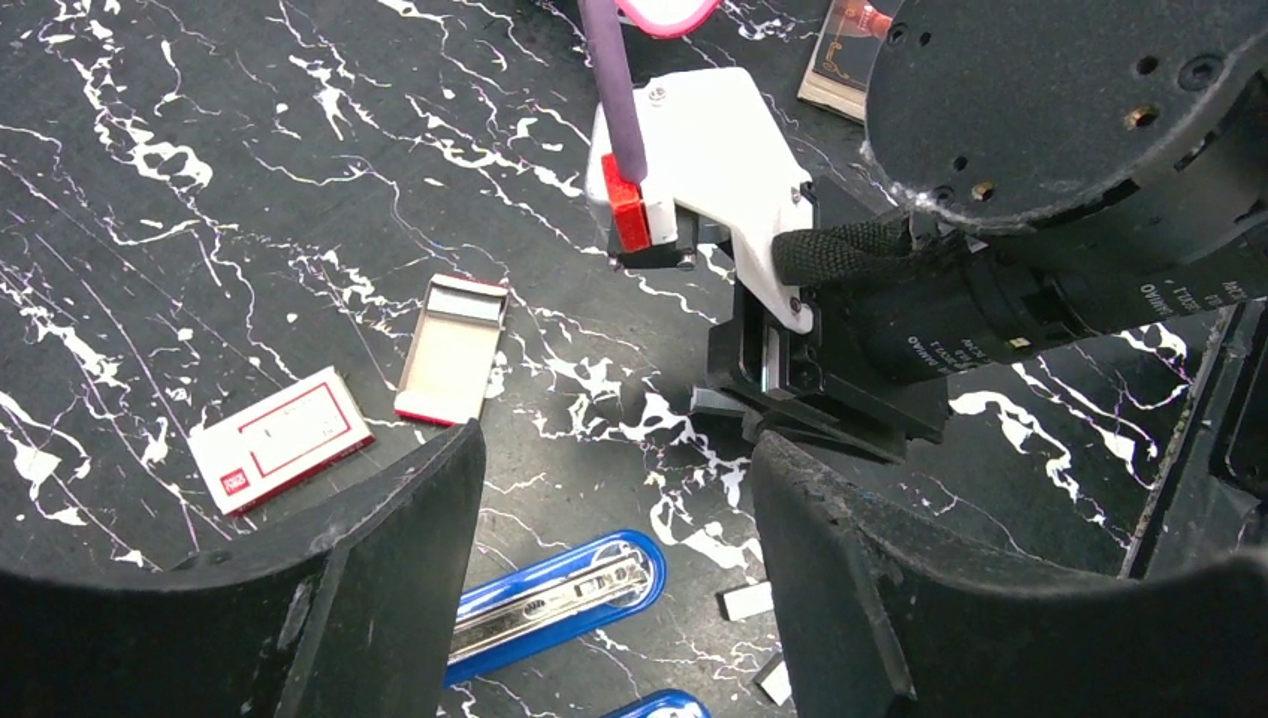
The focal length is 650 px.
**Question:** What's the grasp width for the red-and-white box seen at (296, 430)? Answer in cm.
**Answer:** approximately 4.1 centimeters

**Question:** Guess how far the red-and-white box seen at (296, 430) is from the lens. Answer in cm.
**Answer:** approximately 28.9 centimeters

